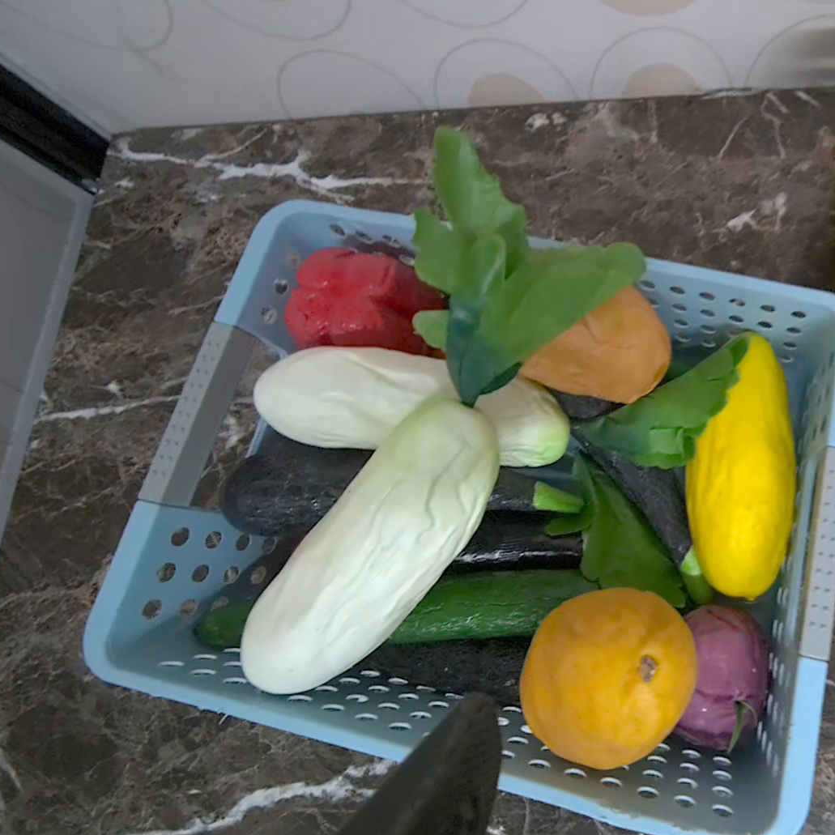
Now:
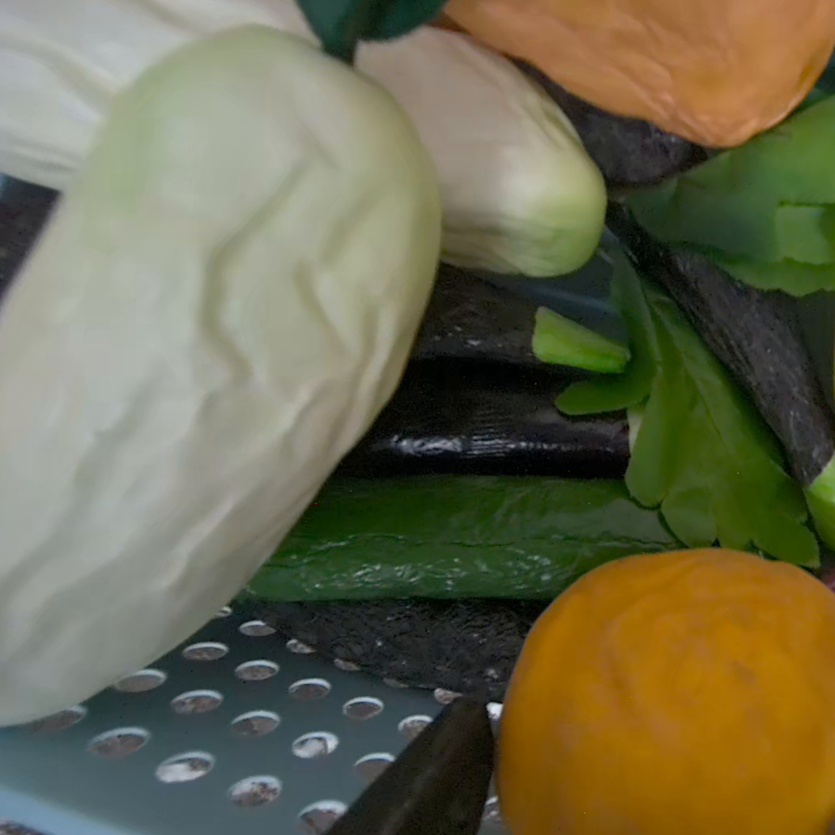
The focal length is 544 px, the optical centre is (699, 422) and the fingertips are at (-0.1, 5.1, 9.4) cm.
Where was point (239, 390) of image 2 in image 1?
[430, 530]
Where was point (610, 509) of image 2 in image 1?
[573, 584]
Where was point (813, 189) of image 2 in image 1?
[666, 421]
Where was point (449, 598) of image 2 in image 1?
[488, 638]
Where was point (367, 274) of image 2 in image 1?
[476, 483]
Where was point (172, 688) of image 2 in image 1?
[342, 693]
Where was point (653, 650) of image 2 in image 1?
[585, 618]
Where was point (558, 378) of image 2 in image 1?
[545, 517]
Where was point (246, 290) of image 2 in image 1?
[438, 493]
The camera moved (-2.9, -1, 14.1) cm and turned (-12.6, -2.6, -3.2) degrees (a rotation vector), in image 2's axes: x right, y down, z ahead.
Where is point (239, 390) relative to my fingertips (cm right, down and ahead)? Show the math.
Same point in image 1: (430, 530)
Lens distortion: small
Without the rotation = (430, 530) rotated by (12.6, 2.6, 3.2) degrees = (462, 394)
Parallax in x = 462 − 239 = 223 px
Pixels from centre = 462 − 699 = -237 px
Depth = (focal length × move right − pixels from centre × move ahead) / parallax = (544 × (-2.9) − (-237) × 14.1) / 223 = (-1577.6 − (-3341.7)) / 223 = 1764.1 / 223 = 7.9 cm
Right of the camera = (x − centre x) × depth / focal length = (239 − 699) × 7.9 / 544 = -6.7 cm
Down from the camera = (y − centre y) × depth / focal length = (390 − 422) × 7.9 / 544 = -0.5 cm
From the fingertips = (right, down, depth) − fingertips = (-6.7, -0.5, 7.9) − (-0.1, 5.1, 9.4) = (-6.6, -5.6, -1.5) cm
Would the fingertips close on that exact spot? no
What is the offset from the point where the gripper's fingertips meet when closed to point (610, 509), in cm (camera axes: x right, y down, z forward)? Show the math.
Same point in image 1: (573, 584)
Lens distortion: small, but non-square pixels can throw off triangulation
Depth by eye ≈ 13.3 cm
Right of the camera = (x − centre x) × depth / focal length = (610 − 699) × 13.3 / 544 = -2.2 cm
Down from the camera = (y − centre y) × depth / focal length = (509 − 422) × 13.3 / 544 = 2.1 cm
From the fingertips = (right, down, depth) − fingertips = (-2.2, 2.1, 13.3) − (-0.1, 5.1, 9.4) = (-2.1, -3.0, 3.9) cm
Would the fingertips close on that exact spot? no
